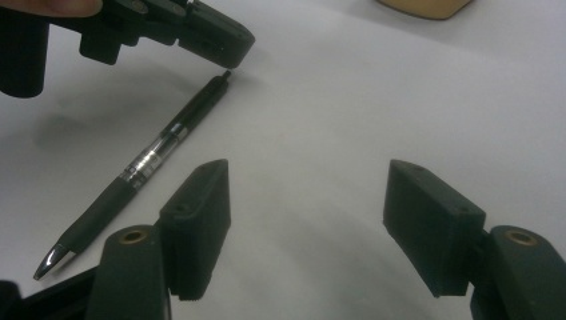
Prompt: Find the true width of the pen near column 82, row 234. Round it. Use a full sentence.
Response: The width of the pen near column 82, row 234 is 1 centimeter.

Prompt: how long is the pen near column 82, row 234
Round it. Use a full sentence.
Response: The span of the pen near column 82, row 234 along its longest direction is 15 centimeters.

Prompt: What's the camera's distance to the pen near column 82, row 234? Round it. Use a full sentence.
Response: The distance between the camera and the pen near column 82, row 234 comes out to 13 centimeters.

